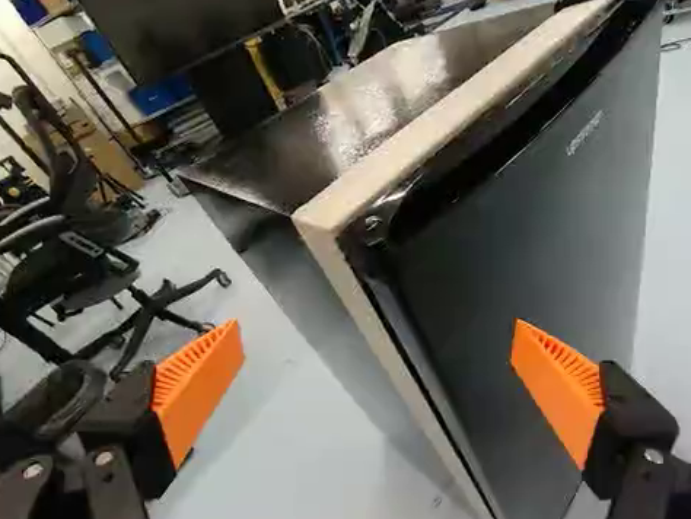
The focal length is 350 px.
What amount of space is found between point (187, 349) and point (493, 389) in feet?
0.835

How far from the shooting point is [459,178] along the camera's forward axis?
0.215 meters

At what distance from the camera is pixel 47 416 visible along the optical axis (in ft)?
2.946

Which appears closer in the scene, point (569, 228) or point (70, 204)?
point (569, 228)

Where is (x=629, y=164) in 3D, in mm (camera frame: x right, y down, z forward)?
(331, -111, 370)

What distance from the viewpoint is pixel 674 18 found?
2.195 meters

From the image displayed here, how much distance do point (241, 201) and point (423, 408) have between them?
0.255 m

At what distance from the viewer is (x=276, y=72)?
410.2cm

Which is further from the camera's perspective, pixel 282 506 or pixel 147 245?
pixel 147 245

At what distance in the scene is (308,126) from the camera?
406 mm

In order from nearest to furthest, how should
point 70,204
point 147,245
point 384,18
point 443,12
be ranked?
point 70,204 < point 147,245 < point 384,18 < point 443,12

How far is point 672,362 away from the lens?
70.8 centimetres

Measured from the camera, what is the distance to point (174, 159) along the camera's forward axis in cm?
424.1

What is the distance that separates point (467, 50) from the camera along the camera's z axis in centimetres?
39.2

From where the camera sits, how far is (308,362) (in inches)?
46.24

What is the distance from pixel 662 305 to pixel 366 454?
2.792 feet

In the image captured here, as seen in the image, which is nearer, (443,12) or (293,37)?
(293,37)

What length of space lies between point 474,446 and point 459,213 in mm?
230

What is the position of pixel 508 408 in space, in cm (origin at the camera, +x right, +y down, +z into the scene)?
(15.9, 14.6, 32.8)

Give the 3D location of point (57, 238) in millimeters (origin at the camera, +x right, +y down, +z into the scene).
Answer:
(-931, -70, 1216)

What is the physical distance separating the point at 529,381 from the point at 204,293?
187.0 centimetres

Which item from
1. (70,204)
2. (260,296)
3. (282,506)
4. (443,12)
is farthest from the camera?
(443,12)

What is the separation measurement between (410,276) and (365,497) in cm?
78.8
